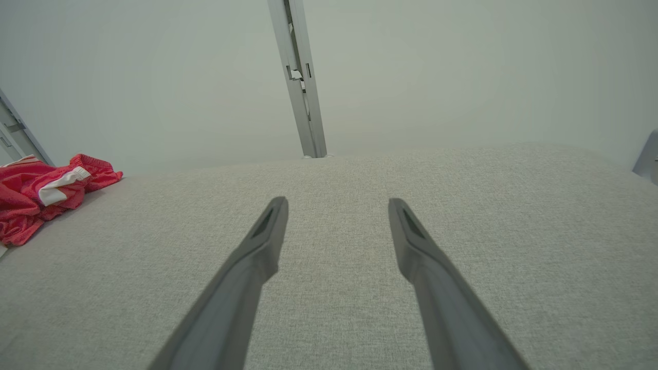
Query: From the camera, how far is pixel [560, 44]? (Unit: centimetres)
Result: 57.9
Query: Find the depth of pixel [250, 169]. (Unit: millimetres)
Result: 469
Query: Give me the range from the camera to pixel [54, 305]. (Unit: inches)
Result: 10.2
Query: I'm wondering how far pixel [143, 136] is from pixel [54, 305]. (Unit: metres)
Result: 0.693
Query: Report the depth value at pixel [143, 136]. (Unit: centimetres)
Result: 81.4
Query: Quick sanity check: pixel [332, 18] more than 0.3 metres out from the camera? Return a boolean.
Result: True
